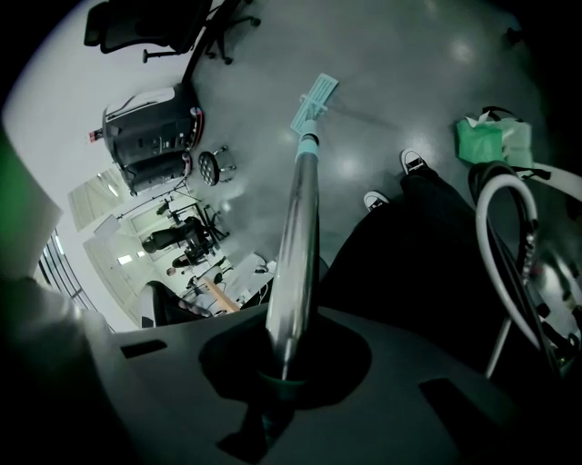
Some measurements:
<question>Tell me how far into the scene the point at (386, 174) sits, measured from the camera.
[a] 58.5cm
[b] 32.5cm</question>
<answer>a</answer>
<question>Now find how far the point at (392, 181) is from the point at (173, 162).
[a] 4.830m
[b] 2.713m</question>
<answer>b</answer>
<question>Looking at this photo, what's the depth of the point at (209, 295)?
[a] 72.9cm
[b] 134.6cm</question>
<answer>b</answer>
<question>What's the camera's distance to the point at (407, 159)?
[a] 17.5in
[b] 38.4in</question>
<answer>a</answer>
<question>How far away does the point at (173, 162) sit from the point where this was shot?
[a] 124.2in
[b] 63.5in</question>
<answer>b</answer>
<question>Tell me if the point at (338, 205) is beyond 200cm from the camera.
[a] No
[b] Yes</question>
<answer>a</answer>
